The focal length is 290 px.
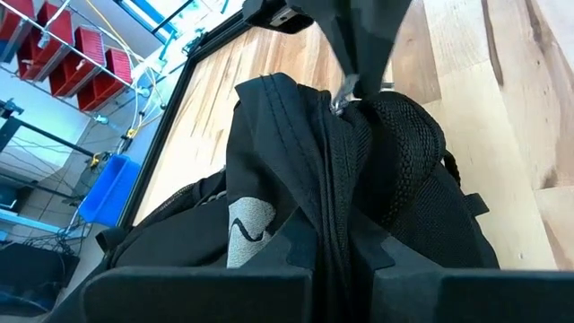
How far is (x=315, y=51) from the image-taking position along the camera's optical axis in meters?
0.478

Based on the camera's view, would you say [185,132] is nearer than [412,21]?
No

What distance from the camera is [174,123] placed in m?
0.723

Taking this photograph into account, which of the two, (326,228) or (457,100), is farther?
(457,100)

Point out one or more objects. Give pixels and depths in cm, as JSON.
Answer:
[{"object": "zipper", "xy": [334, 256], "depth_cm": 7.7}]

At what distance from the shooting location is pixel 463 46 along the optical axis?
0.300 meters

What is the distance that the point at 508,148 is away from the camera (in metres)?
0.233

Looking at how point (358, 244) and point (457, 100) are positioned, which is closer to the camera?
point (358, 244)

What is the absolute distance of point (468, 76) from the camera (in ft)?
0.920

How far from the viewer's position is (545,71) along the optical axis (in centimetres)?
23.9

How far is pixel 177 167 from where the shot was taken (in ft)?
1.922

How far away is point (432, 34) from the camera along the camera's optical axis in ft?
1.101

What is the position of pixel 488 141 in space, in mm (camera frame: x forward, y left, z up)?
(244, -169, 20)

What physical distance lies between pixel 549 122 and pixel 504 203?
0.073 m

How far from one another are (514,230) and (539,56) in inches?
6.10

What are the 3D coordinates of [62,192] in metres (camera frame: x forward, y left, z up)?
(3.462, 2.740, -0.338)

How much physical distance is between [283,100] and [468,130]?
0.735 ft

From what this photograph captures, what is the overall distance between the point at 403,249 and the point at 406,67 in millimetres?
320
